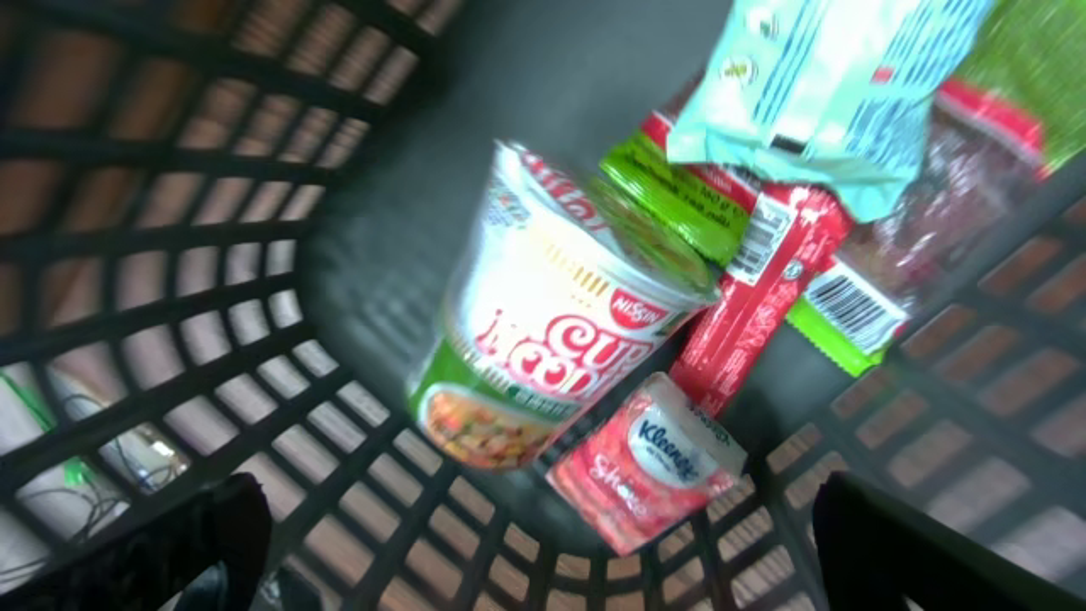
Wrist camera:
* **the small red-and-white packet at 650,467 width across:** 5 cm
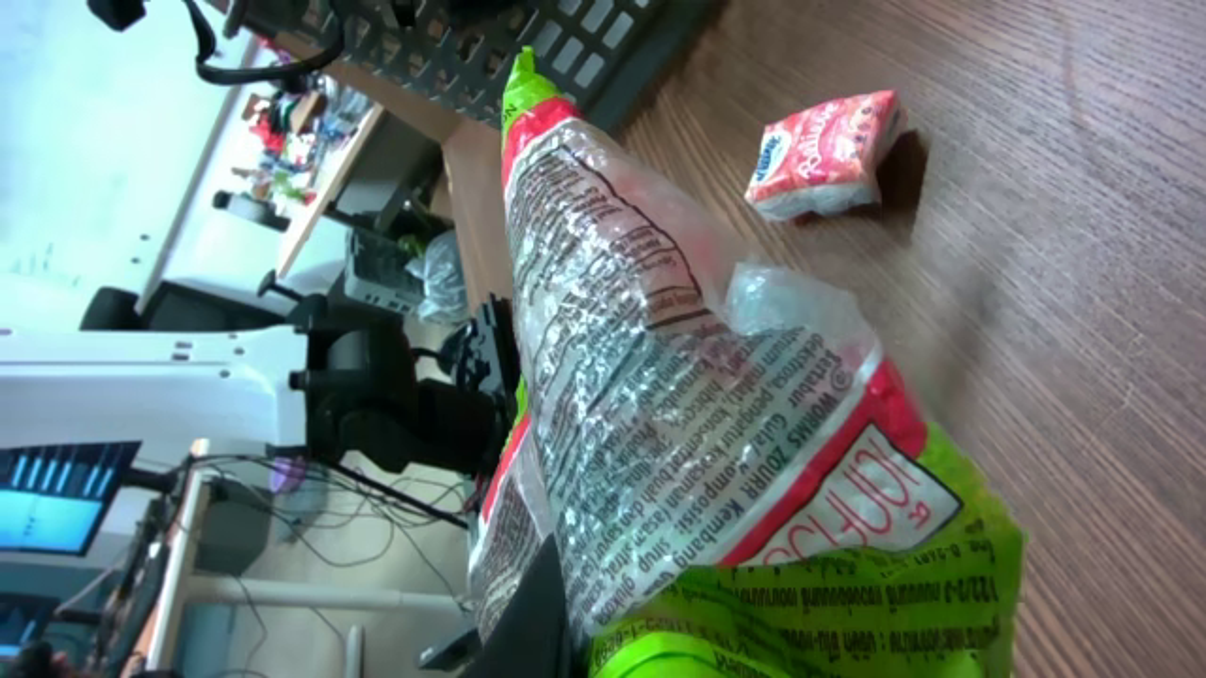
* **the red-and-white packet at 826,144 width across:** 7 cm
